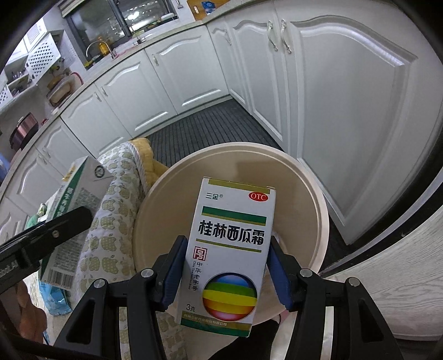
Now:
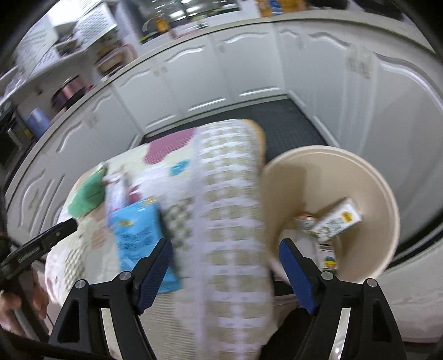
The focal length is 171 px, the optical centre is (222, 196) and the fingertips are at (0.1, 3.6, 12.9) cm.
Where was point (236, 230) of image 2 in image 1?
[93, 260]
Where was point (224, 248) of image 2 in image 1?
[86, 277]
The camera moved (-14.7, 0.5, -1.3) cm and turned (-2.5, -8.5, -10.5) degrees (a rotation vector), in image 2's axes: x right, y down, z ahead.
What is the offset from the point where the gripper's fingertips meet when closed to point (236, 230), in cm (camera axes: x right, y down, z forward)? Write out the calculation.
In image 1: (93, 260)
Lens distortion: too large to triangulate
Depth ~ 17.7 cm
Right of the camera = (x - centre x) * depth / focal length = (236 - 222) * 17.7 / 171 = 1.4 cm
Down from the camera = (y - centre y) * depth / focal length = (230 - 196) * 17.7 / 171 = 3.5 cm
Offset = (right, down, depth) - fingertips = (1.4, 3.5, 17.7) - (0.1, 3.6, 12.9) = (1.3, -0.1, 4.8) cm
Between the fingers? no
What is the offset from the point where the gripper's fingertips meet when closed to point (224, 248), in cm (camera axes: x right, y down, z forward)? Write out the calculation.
In image 1: (86, 277)
Lens distortion: too large to triangulate
Depth ~ 16.7 cm
Right of the camera = (x - centre x) * depth / focal length = (224 - 222) * 16.7 / 171 = 0.2 cm
Down from the camera = (y - centre y) * depth / focal length = (248 - 196) * 16.7 / 171 = 5.1 cm
Offset = (right, down, depth) - fingertips = (0.2, 5.1, 16.7) - (0.1, 3.6, 12.9) = (0.1, 1.5, 3.8) cm
Between the fingers? no
